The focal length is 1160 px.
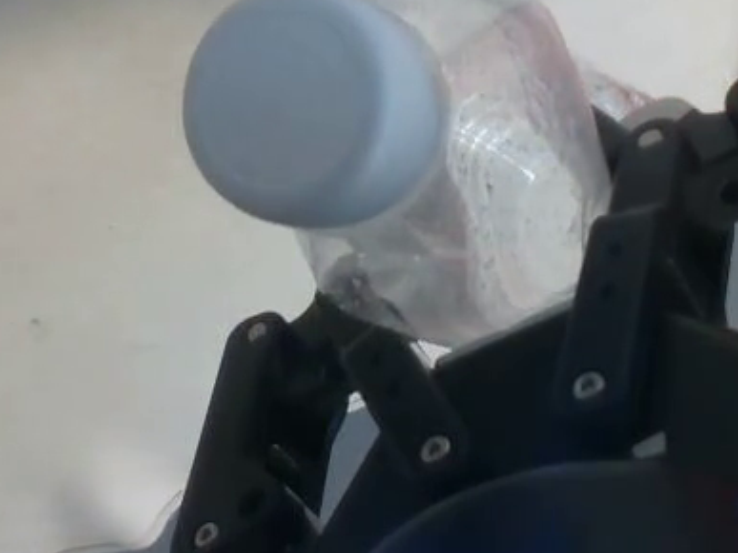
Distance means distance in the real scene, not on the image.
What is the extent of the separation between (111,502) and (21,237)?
33.4 cm

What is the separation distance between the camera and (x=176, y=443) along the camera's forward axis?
2.000 ft

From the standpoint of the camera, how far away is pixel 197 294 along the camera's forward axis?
0.438 meters

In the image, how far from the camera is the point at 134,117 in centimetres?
30.7

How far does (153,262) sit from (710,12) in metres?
0.213

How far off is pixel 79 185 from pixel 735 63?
0.907 feet

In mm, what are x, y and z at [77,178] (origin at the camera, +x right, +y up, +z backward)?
(-81, 27, -322)

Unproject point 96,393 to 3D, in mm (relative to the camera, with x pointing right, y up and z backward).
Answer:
(-115, -50, -488)

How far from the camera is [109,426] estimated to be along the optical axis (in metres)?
0.535

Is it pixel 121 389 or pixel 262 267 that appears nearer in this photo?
pixel 262 267

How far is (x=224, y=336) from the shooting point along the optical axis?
0.492 metres

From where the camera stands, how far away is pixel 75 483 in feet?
1.930

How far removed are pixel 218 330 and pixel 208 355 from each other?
0.083ft

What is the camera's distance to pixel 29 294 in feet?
1.228

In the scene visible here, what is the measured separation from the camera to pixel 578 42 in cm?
38.8

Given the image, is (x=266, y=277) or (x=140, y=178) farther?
(x=266, y=277)

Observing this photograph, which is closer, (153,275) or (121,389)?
(153,275)

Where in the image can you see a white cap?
[309,103]
